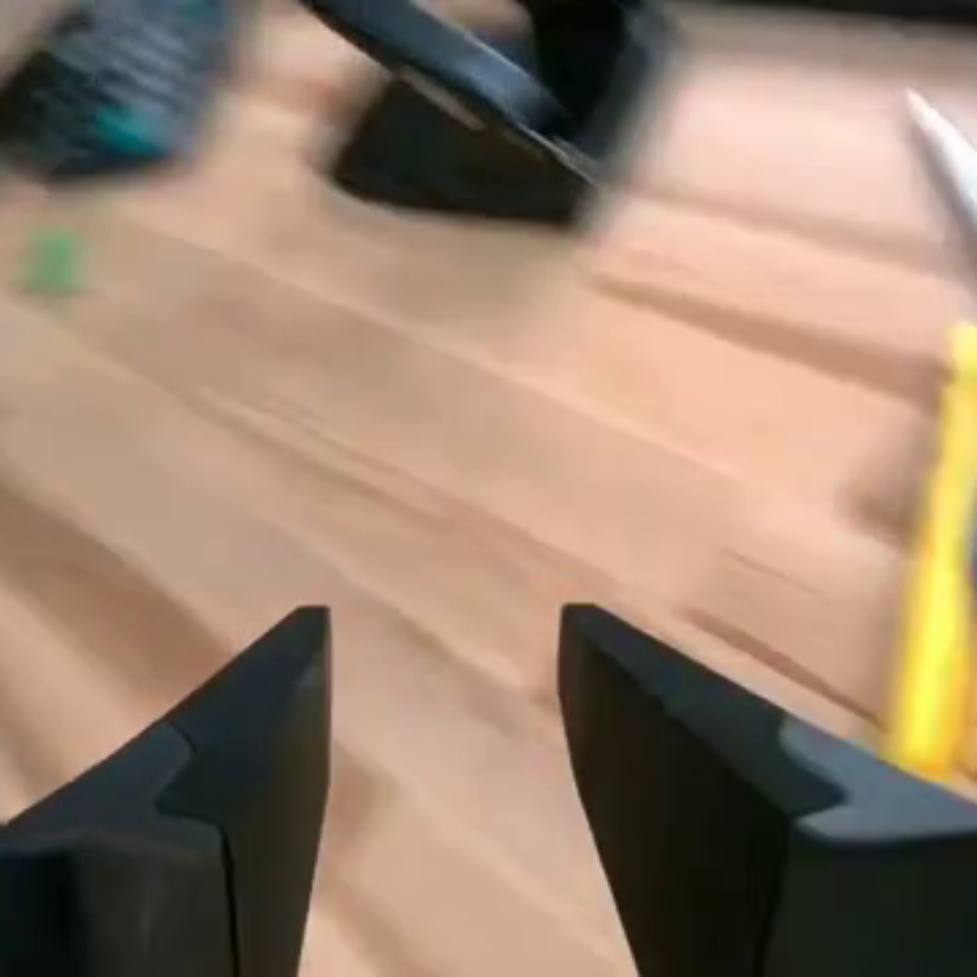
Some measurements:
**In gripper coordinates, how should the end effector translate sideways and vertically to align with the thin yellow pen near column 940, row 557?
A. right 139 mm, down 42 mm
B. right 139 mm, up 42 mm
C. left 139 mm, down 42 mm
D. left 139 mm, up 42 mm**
A

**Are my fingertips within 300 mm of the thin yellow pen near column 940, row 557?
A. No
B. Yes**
B

